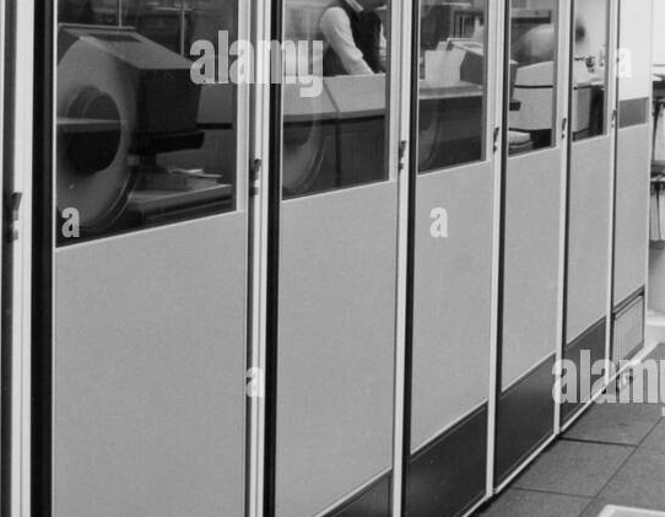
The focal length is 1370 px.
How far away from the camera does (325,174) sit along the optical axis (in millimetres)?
3184

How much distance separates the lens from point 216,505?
2763mm

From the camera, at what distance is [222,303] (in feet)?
8.90

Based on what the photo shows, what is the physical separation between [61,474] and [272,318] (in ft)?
2.62

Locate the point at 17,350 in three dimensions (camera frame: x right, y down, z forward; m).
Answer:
(-0.48, 0.14, 2.09)

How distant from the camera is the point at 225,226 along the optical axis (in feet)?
8.86

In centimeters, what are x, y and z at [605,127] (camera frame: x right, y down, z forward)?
(108, -52, 546)

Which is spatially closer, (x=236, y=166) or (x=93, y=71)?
(x=93, y=71)

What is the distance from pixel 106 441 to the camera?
2.35m

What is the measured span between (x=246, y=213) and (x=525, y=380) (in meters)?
2.18

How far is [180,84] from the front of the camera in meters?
2.59

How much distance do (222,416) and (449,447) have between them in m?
1.41

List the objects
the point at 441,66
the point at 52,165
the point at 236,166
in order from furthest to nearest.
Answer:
the point at 441,66 > the point at 236,166 > the point at 52,165

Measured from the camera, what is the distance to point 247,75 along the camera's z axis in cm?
276

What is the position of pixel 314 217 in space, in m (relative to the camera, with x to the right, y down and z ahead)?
(-0.04, -0.09, 3.08)

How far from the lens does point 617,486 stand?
4.65 metres

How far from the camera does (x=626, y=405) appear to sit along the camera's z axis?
18.9 ft

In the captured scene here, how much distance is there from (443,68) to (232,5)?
127 centimetres

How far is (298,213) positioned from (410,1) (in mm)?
811

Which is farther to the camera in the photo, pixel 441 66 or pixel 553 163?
pixel 553 163

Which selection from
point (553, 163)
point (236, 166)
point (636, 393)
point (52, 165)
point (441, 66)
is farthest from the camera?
point (636, 393)

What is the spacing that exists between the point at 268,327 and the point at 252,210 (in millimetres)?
265

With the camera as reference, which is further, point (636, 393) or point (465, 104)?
point (636, 393)
